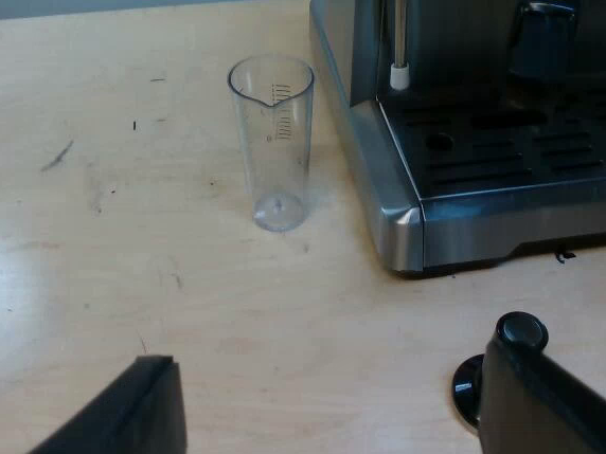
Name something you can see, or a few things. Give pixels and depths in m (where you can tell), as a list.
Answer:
- clear measuring glass [273,141]
- steam wand [398,44]: 0.417 m
- black knob [522,327]: 0.309 m

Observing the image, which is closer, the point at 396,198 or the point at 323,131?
the point at 396,198

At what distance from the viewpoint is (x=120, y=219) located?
458mm

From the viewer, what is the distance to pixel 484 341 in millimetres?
385

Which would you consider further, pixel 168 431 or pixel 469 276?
pixel 469 276

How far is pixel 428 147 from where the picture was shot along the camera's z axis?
0.432m

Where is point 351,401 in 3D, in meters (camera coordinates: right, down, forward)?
(0.027, 0.098, 0.356)

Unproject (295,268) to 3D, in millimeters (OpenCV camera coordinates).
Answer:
(-5, 28, 426)

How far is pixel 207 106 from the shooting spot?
555 millimetres

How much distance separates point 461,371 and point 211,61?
380 millimetres

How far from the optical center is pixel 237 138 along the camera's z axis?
1.723 feet

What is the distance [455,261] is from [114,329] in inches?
8.48

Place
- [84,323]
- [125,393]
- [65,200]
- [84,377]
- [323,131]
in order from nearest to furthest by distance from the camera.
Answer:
[125,393] < [84,377] < [84,323] < [65,200] < [323,131]

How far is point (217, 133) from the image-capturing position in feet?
1.733

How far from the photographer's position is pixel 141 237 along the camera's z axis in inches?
17.54

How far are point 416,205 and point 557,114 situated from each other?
0.143 m

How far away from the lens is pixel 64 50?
61.7 cm

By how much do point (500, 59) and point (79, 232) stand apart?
31.7 centimetres
